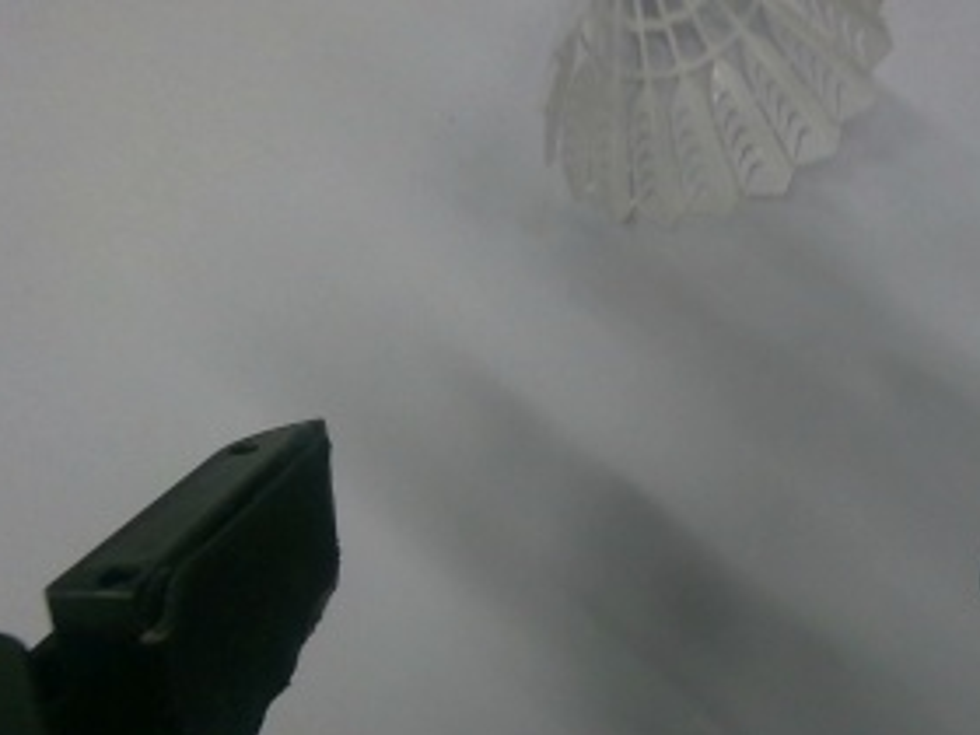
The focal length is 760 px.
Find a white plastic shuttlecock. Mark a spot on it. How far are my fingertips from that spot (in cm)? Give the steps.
Where the fingertips would meet: at (643, 463), depth ~ 11.2 cm
White plastic shuttlecock: at (712, 89), depth ~ 16.7 cm
Ahead = object depth - fingertip depth = 16.7 - 11.2 = 5.5 cm
Right of the fingertips ~ 2.0 cm
Down from the fingertips ~ -7.9 cm
Total distance = sqrt(ahead**2 + right**2 + down**2) = sqrt(5.5**2 + 2.0**2 + (-7.9)**2) = 9.8 cm
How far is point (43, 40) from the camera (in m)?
0.175
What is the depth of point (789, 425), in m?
0.157
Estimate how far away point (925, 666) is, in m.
0.150
